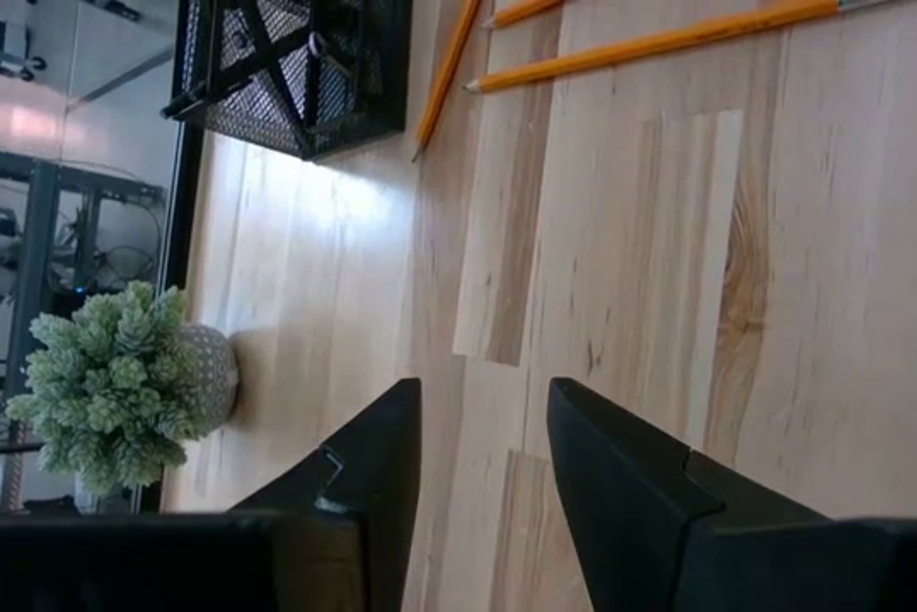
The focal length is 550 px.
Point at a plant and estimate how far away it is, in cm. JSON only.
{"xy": [109, 408], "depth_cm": 35.6}
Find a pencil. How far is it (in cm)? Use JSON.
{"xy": [726, 28], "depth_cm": 20.6}
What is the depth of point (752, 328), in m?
0.195
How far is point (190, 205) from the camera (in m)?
0.541
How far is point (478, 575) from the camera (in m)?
0.267
